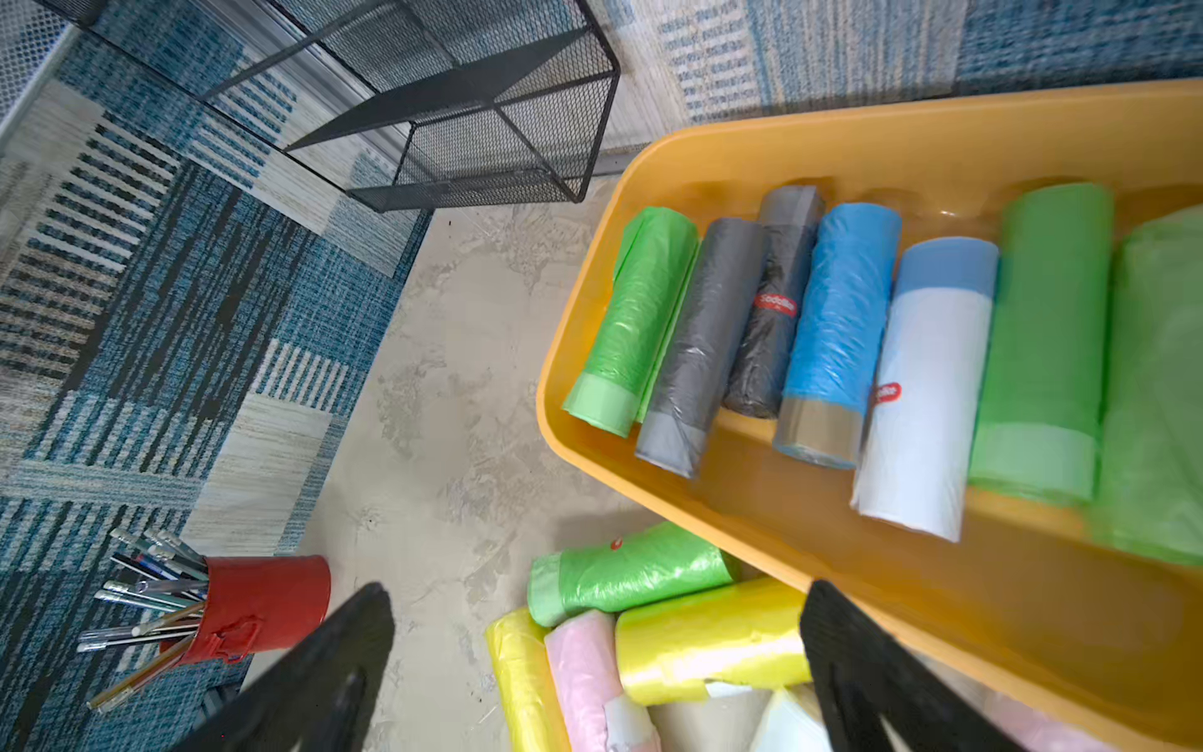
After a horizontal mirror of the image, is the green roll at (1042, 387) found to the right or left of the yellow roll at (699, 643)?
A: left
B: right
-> A
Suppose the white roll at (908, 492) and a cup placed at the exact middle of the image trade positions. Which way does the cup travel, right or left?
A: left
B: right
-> B
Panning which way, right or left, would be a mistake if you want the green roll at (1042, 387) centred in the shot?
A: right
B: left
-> B
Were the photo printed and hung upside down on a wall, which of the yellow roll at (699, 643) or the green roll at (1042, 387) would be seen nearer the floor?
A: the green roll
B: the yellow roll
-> A
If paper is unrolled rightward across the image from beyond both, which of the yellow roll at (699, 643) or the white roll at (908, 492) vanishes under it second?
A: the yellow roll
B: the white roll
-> B
